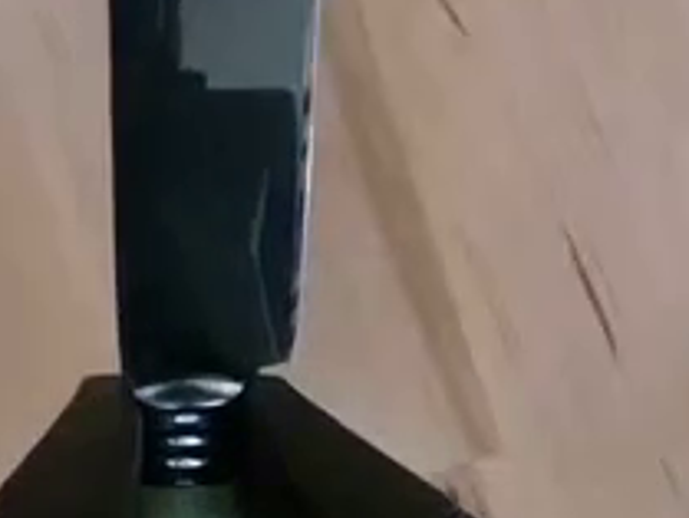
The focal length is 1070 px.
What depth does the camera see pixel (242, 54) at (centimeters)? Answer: 9.7 cm
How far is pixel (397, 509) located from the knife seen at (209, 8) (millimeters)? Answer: 46 mm
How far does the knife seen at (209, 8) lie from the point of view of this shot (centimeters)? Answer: 9.5 cm
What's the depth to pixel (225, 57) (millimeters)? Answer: 97 mm
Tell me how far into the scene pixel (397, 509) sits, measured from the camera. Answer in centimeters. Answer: 7.8 cm
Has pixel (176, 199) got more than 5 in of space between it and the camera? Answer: nope
